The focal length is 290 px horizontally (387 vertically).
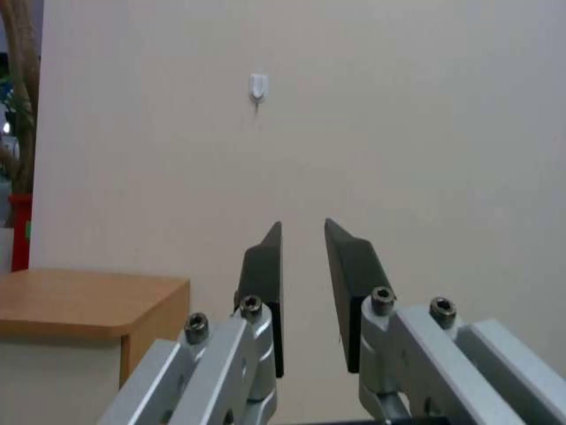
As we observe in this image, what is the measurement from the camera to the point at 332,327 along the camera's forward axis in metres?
0.778
